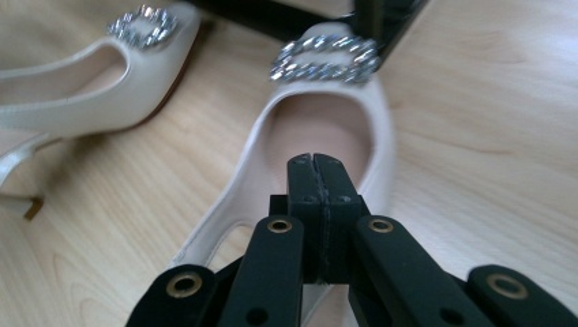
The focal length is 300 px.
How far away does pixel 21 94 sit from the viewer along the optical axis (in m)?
0.220

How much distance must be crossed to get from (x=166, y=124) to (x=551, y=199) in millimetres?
249

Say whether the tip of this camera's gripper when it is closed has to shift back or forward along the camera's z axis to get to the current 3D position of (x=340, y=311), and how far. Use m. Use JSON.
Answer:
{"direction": "forward", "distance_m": 0.039}

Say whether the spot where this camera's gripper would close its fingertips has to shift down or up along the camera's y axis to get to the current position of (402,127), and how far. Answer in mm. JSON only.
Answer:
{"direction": "up", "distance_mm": 29}

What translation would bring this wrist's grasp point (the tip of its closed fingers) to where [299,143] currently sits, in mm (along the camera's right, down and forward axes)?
(-2, -18, 66)

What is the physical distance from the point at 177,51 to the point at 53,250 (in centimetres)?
17.3

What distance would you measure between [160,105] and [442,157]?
0.688ft

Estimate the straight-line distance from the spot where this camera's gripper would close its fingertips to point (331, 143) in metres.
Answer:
0.069

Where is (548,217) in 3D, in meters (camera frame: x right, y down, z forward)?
(0.129, 0.027, 0.145)

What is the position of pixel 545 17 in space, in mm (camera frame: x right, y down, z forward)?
(165, -93, 189)

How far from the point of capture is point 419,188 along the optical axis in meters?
0.166

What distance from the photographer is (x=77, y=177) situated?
23.5cm

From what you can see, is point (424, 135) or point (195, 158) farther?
point (195, 158)

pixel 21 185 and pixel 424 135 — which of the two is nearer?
pixel 424 135

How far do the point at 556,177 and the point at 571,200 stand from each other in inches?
0.50

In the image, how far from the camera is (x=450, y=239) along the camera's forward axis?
0.500 ft

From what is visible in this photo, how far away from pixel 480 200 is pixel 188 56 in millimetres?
244

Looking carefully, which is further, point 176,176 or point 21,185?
point 21,185

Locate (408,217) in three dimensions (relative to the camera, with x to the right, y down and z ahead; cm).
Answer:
(6.6, 3.0, 16.2)

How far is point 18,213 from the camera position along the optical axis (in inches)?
9.31

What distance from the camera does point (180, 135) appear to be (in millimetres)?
225

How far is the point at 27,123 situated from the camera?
0.625 ft

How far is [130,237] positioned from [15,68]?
0.274 m

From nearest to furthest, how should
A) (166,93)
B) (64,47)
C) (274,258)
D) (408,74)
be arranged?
1. (274,258)
2. (408,74)
3. (166,93)
4. (64,47)

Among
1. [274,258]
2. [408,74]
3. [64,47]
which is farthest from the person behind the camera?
[64,47]

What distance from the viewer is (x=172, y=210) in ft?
0.660

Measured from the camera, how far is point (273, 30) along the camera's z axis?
0.761 feet
